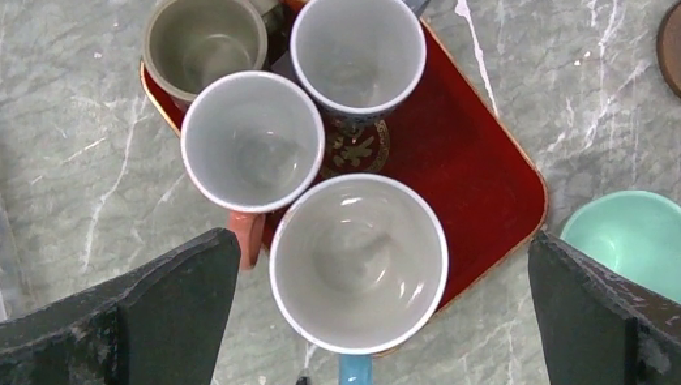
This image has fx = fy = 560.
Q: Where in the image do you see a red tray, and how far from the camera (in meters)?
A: 478,163, 0.372m
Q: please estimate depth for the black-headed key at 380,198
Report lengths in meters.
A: I don't see the black-headed key anywhere in the frame.
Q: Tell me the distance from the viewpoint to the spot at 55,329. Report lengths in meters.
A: 0.087m.
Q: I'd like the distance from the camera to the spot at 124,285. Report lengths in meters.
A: 0.107m.
